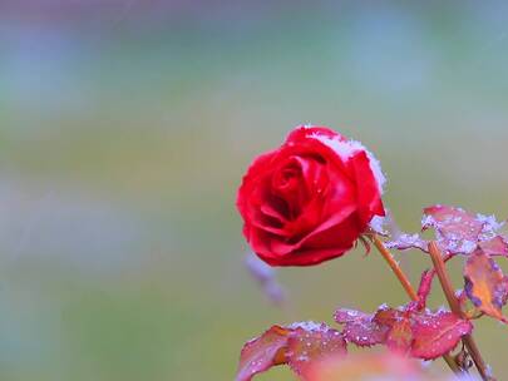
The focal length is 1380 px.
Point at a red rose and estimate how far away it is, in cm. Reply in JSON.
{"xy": [309, 197], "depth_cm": 60.3}
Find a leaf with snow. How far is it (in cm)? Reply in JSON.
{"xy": [405, 330], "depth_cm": 60.1}
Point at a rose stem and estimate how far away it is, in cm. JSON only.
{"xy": [408, 288], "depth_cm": 63.5}
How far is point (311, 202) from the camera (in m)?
0.601
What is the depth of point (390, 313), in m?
0.617
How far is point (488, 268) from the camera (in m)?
0.587
